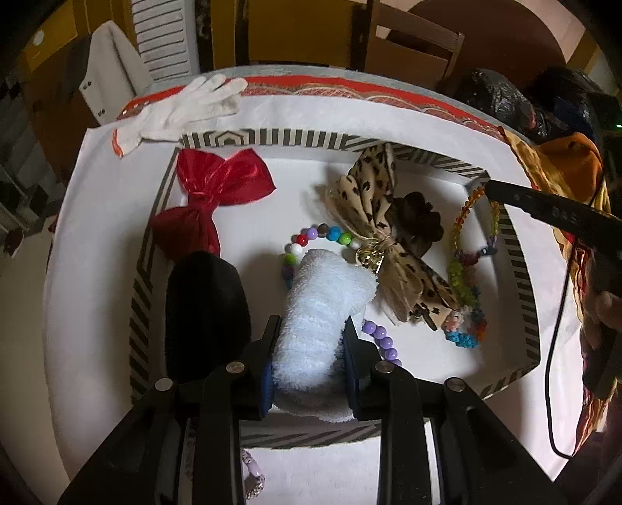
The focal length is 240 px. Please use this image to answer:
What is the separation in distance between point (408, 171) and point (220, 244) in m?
0.200

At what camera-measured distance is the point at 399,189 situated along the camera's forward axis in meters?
0.218

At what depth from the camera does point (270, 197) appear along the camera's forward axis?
0.193 metres

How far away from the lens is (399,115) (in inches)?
11.35

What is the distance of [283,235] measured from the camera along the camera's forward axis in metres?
0.181

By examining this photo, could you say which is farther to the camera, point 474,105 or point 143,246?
point 474,105

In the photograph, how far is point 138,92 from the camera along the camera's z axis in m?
0.254

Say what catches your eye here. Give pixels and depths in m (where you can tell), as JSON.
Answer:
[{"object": "black pouf", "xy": [205, 310], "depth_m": 0.114}, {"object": "leopard-print bow", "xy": [384, 232], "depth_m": 0.169}, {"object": "white glove", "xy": [182, 108], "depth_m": 0.223}, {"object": "red bow", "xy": [218, 194], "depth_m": 0.169}, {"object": "striped tray", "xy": [521, 272]}, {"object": "purple bead bracelet", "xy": [381, 342]}]

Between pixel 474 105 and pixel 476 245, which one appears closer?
pixel 476 245

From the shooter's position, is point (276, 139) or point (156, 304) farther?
point (276, 139)

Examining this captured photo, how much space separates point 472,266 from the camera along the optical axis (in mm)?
198

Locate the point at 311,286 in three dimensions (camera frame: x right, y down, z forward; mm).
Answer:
(0, 11, 100)

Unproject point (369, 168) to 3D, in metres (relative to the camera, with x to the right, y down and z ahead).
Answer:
(0.043, -0.069, 0.165)

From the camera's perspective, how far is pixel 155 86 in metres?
0.260

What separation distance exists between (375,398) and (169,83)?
475 millimetres

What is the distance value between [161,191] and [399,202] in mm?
187

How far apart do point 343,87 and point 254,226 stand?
286 millimetres

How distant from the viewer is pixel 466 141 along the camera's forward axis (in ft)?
0.991
